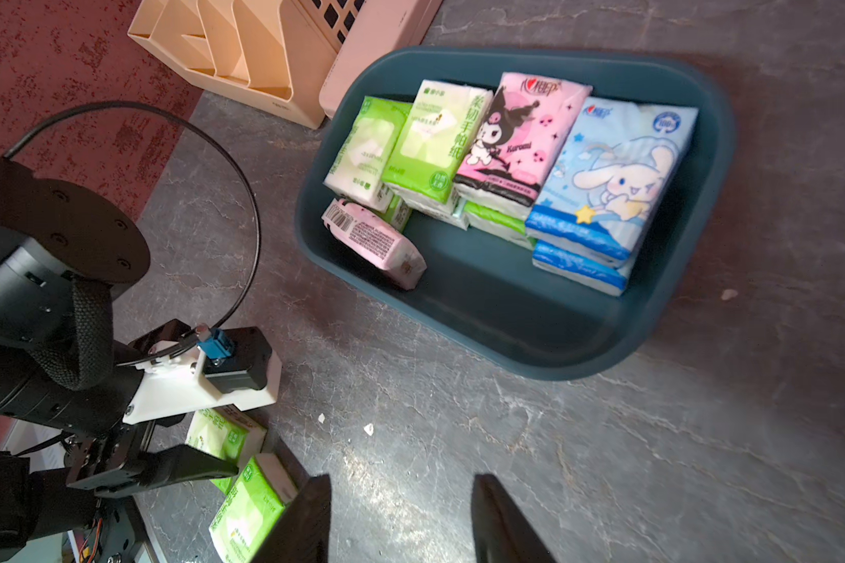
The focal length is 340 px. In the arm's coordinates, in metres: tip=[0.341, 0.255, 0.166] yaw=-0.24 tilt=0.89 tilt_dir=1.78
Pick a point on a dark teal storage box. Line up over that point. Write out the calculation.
Dark teal storage box: at (557, 331)
Spot straight below the gripper: (508, 453)
Offset right in the picture ≈ 0.038 m
Offset up in the picture ≈ 0.070 m
Picture right, in the arm's axes = (cos(yaw), sin(yaw)) = (cos(-0.24), sin(-0.24)) = (0.971, -0.238)
Picture up, in the arm's axes = (-sin(yaw), cos(yaw)) = (0.238, 0.971)
Move = offset right · picture right + offset up · picture up = 0.038 · (0.971, -0.238) + 0.070 · (0.238, 0.971) = (0.054, 0.059) m
Goal = tip + move = (0.341, 0.255) + (0.054, 0.059) = (0.395, 0.314) m
Length of the move = √(0.054² + 0.059²) = 0.080 m
Lined up before the move (within 0.02 m)? 0.080 ≥ 0.02, so no
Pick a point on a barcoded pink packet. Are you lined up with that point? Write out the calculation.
Barcoded pink packet: at (356, 226)
Spot straight below the gripper: (508, 453)
Offset right in the picture ≈ -0.081 m
Offset up in the picture ≈ 0.143 m
Picture right, in the arm's axes = (cos(yaw), sin(yaw)) = (cos(-0.24), sin(-0.24)) = (0.971, -0.238)
Picture up, in the arm's axes = (-sin(yaw), cos(yaw)) = (0.238, 0.971)
Move = offset right · picture right + offset up · picture up = -0.081 · (0.971, -0.238) + 0.143 · (0.238, 0.971) = (-0.045, 0.158) m
Goal = tip + move = (0.341, 0.255) + (-0.045, 0.158) = (0.296, 0.413) m
Length of the move = √((-0.045)² + 0.158²) = 0.164 m
Lined up (within 0.02 m)? 0.164 ≥ 0.02, so no
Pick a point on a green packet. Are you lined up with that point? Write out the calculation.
Green packet: at (264, 491)
Spot straight below the gripper: (508, 453)
Offset right in the picture ≈ -0.185 m
Offset up in the picture ≈ -0.032 m
Picture right, in the arm's axes = (cos(yaw), sin(yaw)) = (cos(-0.24), sin(-0.24)) = (0.971, -0.238)
Picture up, in the arm's axes = (-sin(yaw), cos(yaw)) = (0.238, 0.971)
Move = offset right · picture right + offset up · picture up = -0.185 · (0.971, -0.238) + (-0.032) · (0.238, 0.971) = (-0.187, 0.013) m
Goal = tip + move = (0.341, 0.255) + (-0.187, 0.013) = (0.154, 0.268) m
Length of the move = √((-0.187)² + 0.013²) = 0.187 m
Lined up (within 0.02 m)? 0.187 ≥ 0.02, so no
